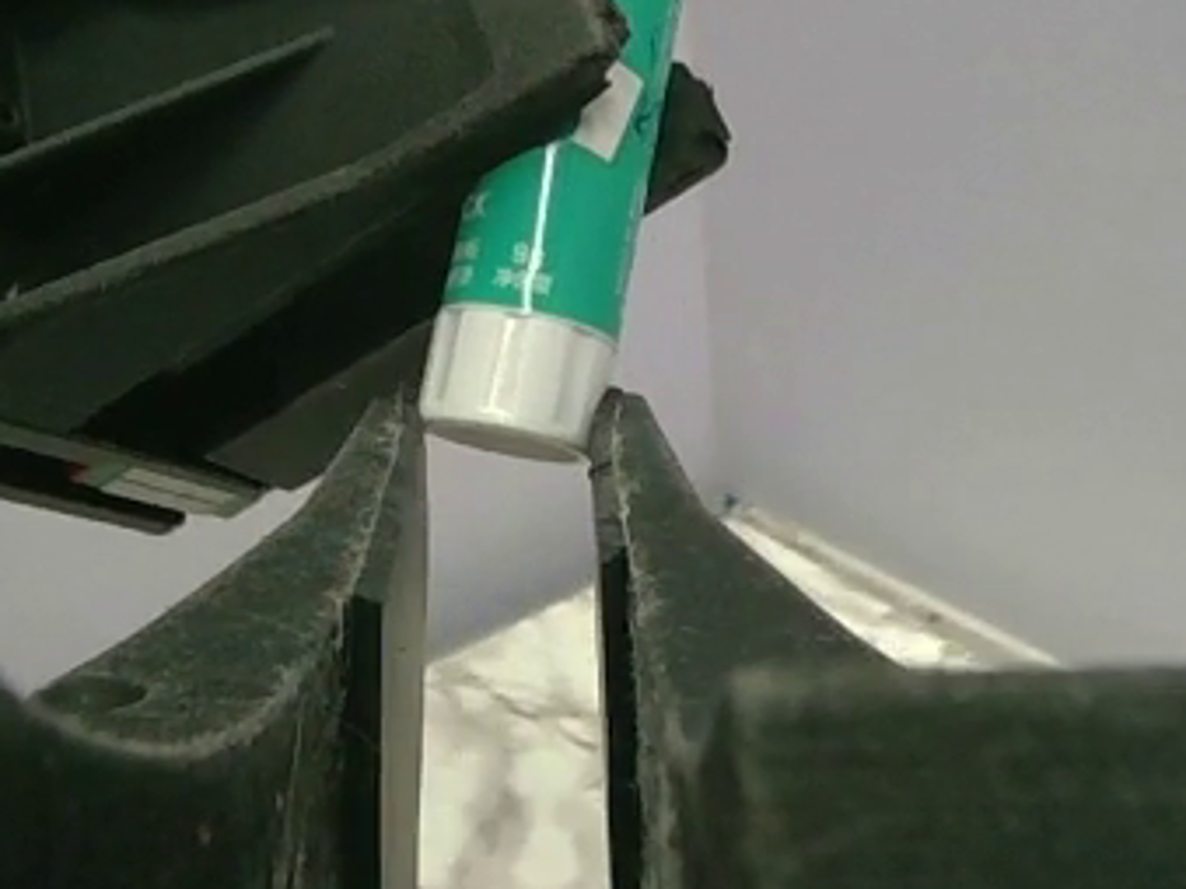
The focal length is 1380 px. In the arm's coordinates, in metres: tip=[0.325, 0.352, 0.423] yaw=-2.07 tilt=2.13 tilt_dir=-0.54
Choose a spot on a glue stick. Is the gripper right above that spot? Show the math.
Glue stick: at (523, 348)
Going straight down, the gripper lands at: (530, 431)
Gap right in the image ≈ 0.001 m
Gap up in the image ≈ -0.008 m, ignoring height (the point only appears above the landing spot because of the viewpoint)
Image right, in the arm's axes = (cos(yaw), sin(yaw)) = (cos(-2.07), sin(-2.07)) = (-0.479, -0.878)
Image up, in the arm's axes = (-sin(yaw), cos(yaw)) = (0.878, -0.479)
Move = gap right × image right + gap up × image up = 0.001 × (-0.479, -0.878) + (-0.008) × (0.878, -0.479) = (-0.008, 0.003) m
Target = tip + move = (0.325, 0.352) + (-0.008, 0.003) = (0.317, 0.355) m
Distance to move = √((-0.008)² + 0.003²) = 0.009 m
Lined up (within 0.02 m)? 0.009 < 0.02, so yes
